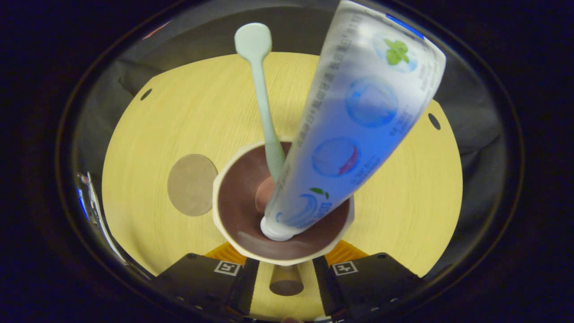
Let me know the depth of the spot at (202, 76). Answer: 22.1 cm
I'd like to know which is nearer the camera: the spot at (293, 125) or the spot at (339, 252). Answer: the spot at (339, 252)
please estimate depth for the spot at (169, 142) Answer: 17.9 cm
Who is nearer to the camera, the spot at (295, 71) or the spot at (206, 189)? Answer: the spot at (206, 189)
